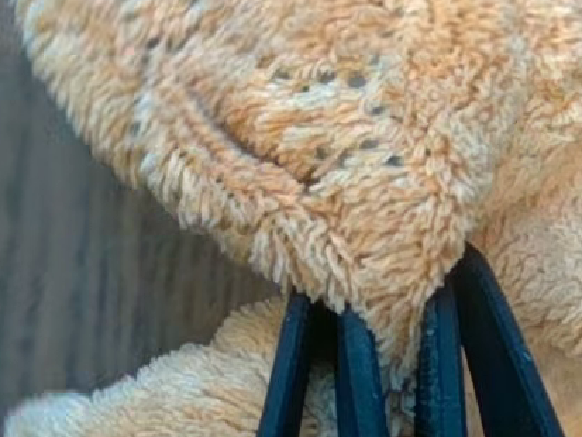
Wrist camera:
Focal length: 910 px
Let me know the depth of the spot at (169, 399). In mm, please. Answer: 128
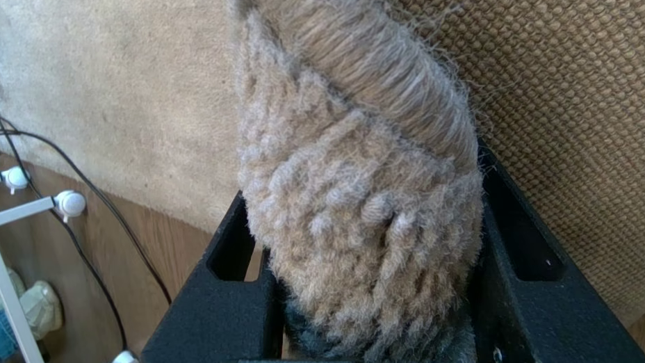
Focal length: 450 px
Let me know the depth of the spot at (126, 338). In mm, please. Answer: 910
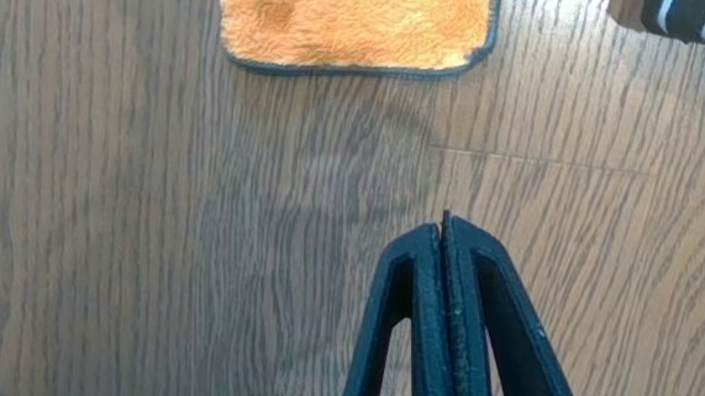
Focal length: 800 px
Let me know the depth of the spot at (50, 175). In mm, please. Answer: 447
